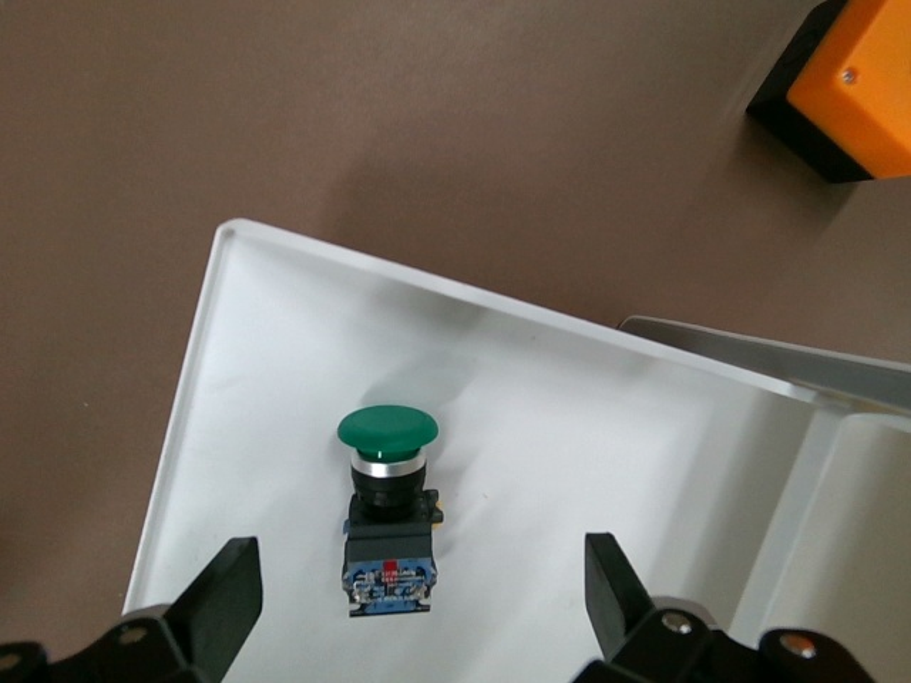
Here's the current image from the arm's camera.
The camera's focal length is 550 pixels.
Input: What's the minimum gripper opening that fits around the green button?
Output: 3.8 cm
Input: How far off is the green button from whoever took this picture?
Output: 21.2 cm
